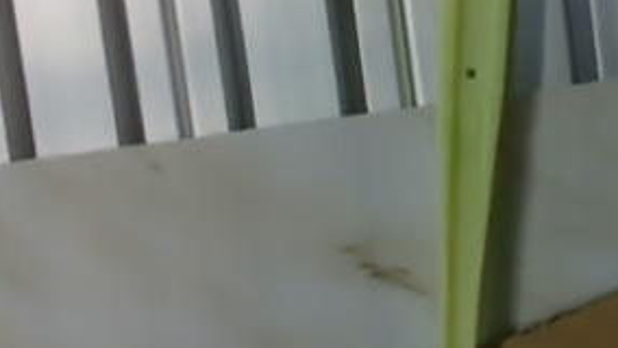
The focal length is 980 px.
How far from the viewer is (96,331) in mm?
367

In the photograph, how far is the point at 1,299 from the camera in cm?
37.4

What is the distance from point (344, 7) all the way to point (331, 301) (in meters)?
0.10

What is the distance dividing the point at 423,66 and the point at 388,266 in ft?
0.23

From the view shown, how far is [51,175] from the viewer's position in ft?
1.20

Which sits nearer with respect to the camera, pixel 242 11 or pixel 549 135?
pixel 549 135

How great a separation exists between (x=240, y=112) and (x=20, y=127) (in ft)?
0.26

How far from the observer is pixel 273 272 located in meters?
0.35

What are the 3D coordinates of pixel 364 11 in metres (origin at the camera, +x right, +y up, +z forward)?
(0.019, 0.055, 0.335)

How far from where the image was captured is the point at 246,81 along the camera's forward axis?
0.35 metres

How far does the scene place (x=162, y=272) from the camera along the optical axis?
14.14 inches

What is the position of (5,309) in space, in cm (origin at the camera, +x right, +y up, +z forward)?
(-10.6, -4.8, 37.4)

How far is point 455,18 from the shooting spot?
1.047 ft

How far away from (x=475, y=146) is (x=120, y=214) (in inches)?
5.04

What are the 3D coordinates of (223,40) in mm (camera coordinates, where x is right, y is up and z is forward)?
(-29, 46, 348)

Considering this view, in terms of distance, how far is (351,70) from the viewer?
0.34 metres

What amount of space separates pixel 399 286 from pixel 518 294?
41 millimetres

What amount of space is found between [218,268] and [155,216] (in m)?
0.03

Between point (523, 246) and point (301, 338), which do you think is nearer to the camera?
point (523, 246)

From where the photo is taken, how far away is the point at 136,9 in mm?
354
